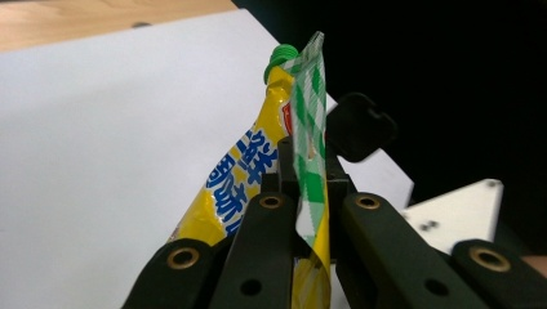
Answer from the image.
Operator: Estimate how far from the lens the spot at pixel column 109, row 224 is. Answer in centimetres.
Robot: 25.6 centimetres from the camera.
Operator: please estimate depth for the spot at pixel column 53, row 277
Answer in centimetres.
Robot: Maybe 21.7 centimetres.
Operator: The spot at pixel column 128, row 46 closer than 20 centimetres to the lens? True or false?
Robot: false
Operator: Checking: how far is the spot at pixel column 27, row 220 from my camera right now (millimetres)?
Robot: 226 millimetres or so.
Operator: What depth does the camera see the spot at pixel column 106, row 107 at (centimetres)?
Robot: 31.1 centimetres.
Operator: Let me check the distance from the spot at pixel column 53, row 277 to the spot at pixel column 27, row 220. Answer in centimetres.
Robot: They're about 5.1 centimetres apart.
